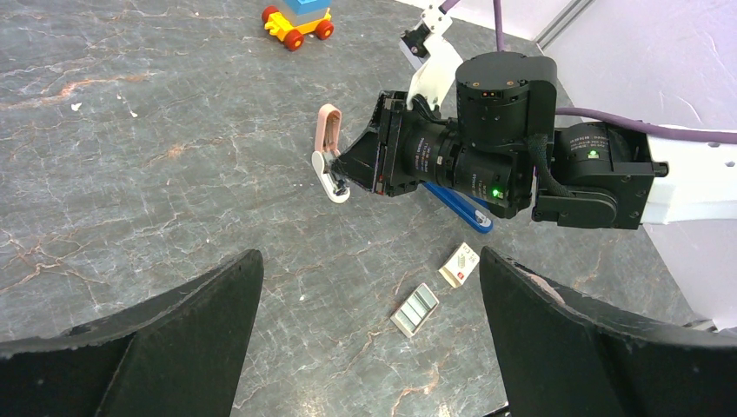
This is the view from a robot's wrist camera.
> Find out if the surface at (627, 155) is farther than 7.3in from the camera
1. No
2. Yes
2
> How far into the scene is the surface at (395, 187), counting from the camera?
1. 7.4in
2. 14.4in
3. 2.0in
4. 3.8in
2
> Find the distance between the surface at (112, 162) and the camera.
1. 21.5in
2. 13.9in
2
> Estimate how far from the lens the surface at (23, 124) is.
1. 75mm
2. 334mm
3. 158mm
2
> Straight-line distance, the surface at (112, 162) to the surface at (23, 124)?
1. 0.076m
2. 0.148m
1
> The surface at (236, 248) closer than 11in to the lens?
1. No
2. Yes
1
